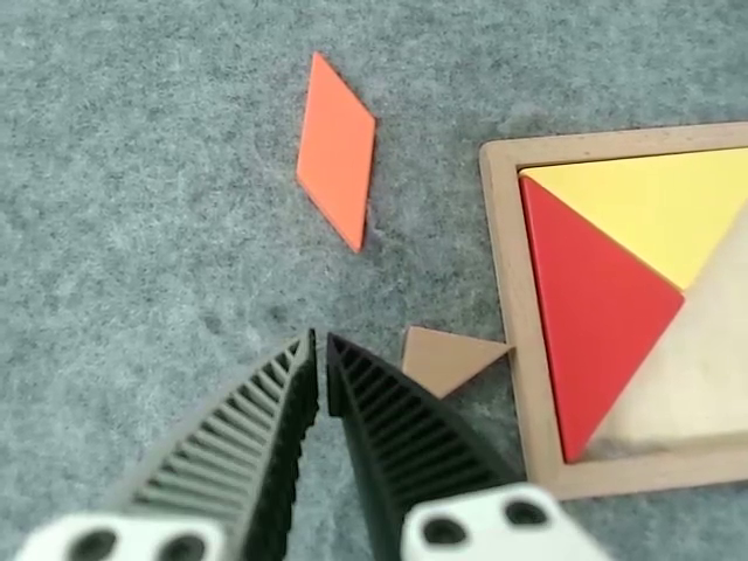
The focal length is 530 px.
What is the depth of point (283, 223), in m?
0.181
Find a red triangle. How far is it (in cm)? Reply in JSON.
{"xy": [590, 317], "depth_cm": 17.4}
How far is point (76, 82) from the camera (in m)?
0.187
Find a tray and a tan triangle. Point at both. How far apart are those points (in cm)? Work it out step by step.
Tray: at (503, 293), depth ~ 17.8 cm
Tan triangle: at (447, 357), depth ~ 16.8 cm
Difference in the image plane ~ 2.8 cm
Depth difference = 17.8 - 16.8 = 1.0 cm
Distance = sqrt(difference in the image plane**2 + depth difference**2) = sqrt(2.8**2 + 1.0**2) = 3.0 cm
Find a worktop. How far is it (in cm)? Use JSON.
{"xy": [142, 234], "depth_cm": 17.8}
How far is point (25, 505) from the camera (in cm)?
16.2
